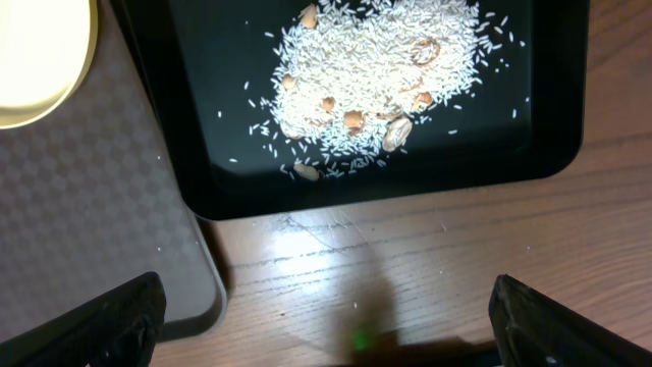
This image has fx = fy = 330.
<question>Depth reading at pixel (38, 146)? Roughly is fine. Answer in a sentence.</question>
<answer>It's about 27 cm away.</answer>
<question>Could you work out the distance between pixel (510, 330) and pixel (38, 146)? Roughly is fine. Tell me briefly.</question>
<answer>approx 35 cm</answer>
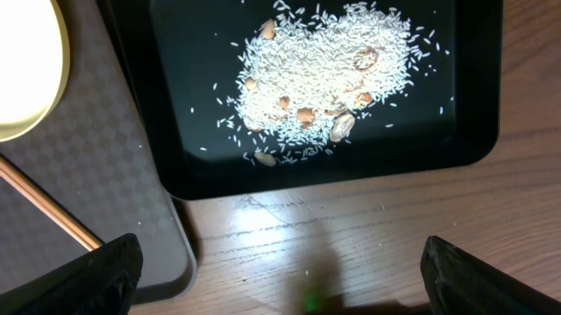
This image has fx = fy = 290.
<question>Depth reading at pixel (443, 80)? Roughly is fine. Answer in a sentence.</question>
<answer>It's about 24 cm away.</answer>
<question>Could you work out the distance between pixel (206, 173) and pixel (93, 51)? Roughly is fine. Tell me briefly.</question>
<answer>approx 15 cm</answer>
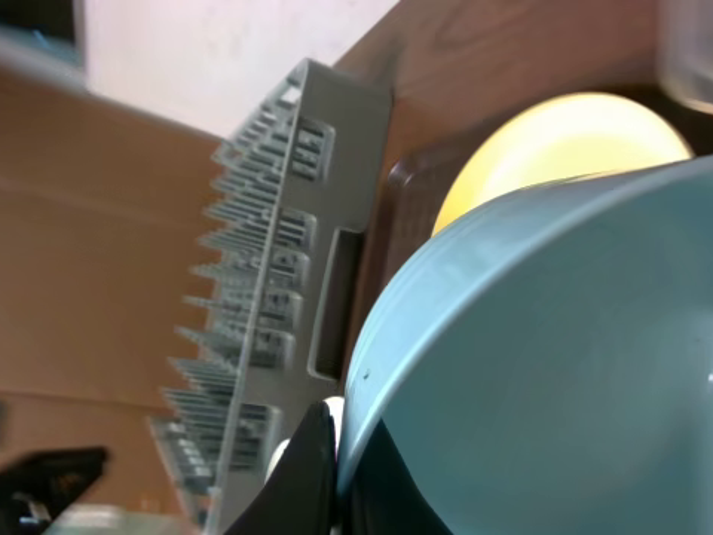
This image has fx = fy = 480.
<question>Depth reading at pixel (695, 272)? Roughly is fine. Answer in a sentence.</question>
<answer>It's about 13 cm away.</answer>
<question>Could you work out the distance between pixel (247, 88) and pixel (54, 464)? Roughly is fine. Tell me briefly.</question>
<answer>approx 64 cm</answer>
